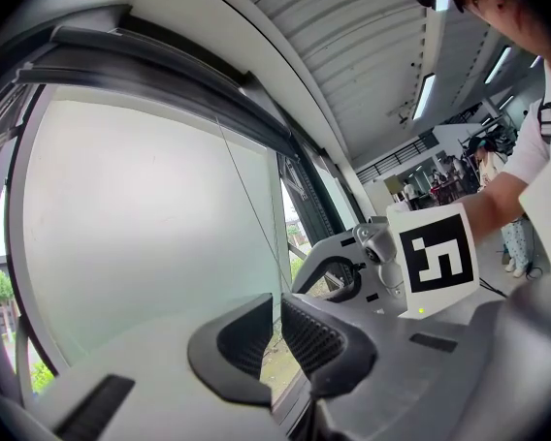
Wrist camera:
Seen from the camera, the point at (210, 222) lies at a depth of 405 mm.
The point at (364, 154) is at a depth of 3430 mm.
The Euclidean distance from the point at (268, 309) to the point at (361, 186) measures 3320 mm.
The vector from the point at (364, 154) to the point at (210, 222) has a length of 4373 mm.
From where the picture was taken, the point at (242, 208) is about 513 mm away.
